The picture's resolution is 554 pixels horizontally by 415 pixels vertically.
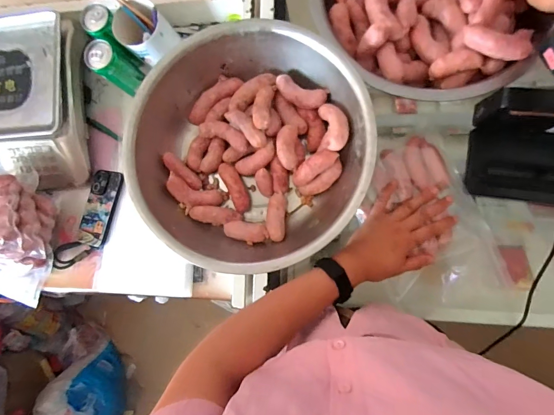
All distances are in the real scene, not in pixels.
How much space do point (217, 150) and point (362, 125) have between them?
0.807 feet

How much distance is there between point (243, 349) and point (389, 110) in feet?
2.509

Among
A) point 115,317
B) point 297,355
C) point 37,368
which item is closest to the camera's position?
point 297,355

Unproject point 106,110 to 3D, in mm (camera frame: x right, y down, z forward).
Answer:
(-373, -214, 764)

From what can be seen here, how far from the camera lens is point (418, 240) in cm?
52.9

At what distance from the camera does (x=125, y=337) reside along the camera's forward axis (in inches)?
63.68

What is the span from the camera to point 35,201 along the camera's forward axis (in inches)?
26.76

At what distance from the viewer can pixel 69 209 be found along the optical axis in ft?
2.439

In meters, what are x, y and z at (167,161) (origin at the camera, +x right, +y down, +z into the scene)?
(-0.186, -0.078, 0.594)

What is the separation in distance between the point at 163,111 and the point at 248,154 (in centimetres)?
15.9

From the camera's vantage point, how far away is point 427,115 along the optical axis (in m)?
0.921

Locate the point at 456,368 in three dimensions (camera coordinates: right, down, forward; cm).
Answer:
(14.8, 13.2, 28.9)

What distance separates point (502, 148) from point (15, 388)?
5.732ft

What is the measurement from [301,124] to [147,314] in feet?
4.670

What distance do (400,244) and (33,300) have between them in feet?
2.466

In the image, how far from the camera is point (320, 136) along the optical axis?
58.0 cm

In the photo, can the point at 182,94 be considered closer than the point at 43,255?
Yes

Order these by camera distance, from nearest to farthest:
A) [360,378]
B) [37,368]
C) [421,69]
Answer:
[360,378] → [421,69] → [37,368]

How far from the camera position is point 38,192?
2.250 feet

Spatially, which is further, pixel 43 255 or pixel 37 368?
pixel 37 368

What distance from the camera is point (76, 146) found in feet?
2.299

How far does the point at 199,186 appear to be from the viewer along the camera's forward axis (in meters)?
0.609

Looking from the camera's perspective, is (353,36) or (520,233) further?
(520,233)
